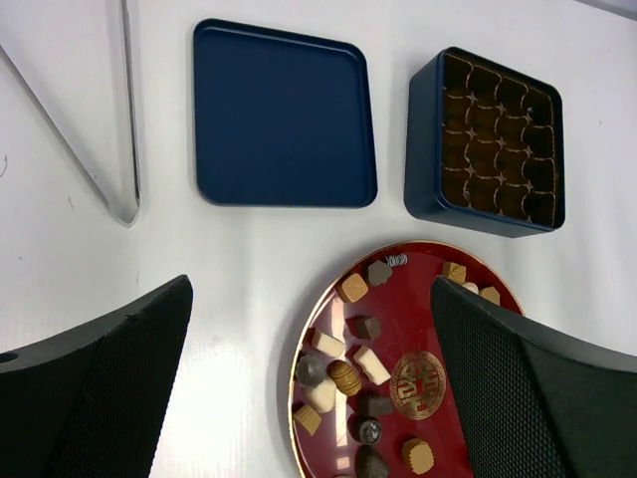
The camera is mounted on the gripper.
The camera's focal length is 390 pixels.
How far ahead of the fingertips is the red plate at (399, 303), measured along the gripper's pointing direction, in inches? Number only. 5.2
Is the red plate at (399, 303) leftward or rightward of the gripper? right
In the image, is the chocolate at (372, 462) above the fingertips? no
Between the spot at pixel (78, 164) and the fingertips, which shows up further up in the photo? the spot at pixel (78, 164)
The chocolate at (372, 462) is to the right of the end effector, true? yes
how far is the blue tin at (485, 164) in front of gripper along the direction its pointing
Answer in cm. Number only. 26.9
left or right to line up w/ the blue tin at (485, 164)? right
